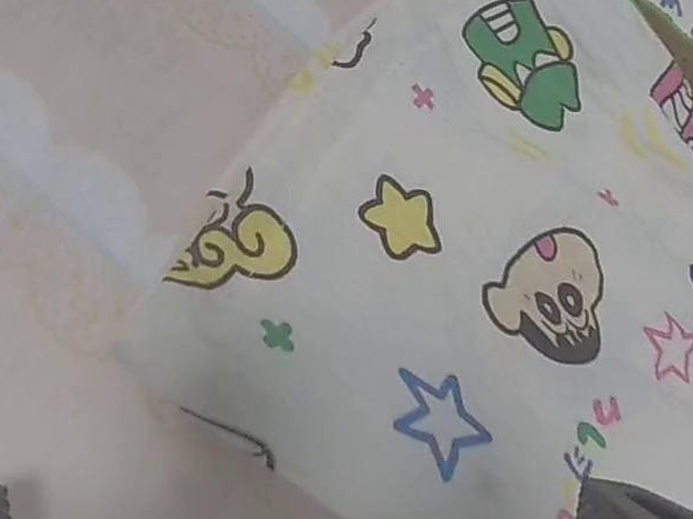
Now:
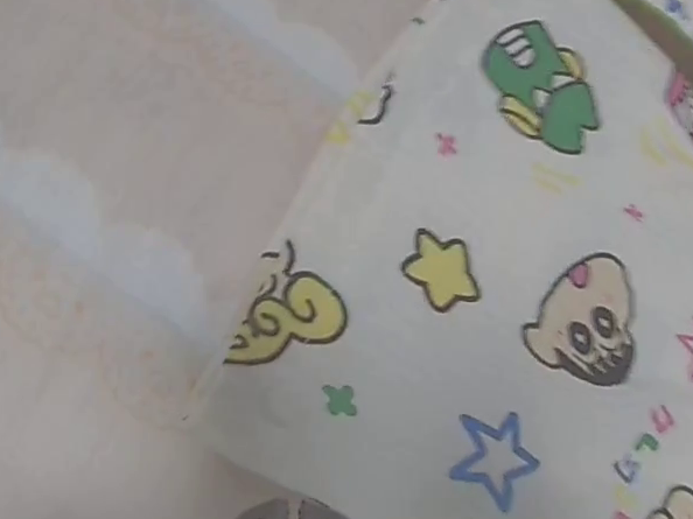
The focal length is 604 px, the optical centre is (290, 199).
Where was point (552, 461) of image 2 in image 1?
[502, 434]
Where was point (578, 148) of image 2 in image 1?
[557, 125]
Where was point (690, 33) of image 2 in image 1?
[684, 29]
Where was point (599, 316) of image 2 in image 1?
[564, 292]
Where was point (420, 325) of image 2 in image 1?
[373, 271]
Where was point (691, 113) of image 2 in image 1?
[680, 111]
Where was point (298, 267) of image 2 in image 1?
[252, 199]
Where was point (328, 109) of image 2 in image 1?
[295, 58]
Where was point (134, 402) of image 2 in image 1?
[58, 324]
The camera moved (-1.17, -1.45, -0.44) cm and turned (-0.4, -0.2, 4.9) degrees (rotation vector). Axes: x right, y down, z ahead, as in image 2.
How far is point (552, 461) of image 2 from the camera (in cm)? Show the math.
Match in image 1: (502, 434)
Lens distortion: too large to triangulate
Depth ≈ 14.6 cm
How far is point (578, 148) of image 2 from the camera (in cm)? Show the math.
Match in image 1: (557, 125)
Lens distortion: too large to triangulate
Depth ≈ 18.8 cm
